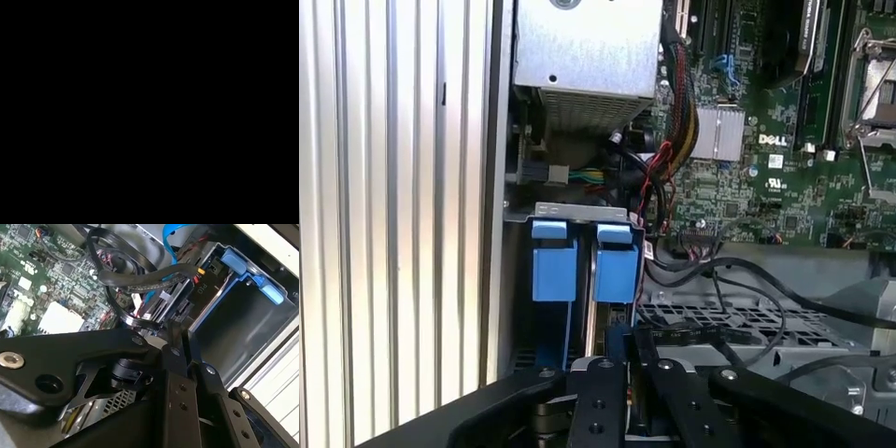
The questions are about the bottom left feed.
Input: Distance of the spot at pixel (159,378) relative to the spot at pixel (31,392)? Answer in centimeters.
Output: Roughly 4.8 cm in a straight line.
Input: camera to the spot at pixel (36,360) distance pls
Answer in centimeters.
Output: Roughly 7.8 cm.
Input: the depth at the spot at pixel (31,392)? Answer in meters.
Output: 0.067 m or so.
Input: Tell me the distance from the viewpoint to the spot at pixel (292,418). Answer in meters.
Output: Its depth is about 0.373 m.
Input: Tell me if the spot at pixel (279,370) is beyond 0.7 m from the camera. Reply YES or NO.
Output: NO
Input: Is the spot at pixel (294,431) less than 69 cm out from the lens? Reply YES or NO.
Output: YES
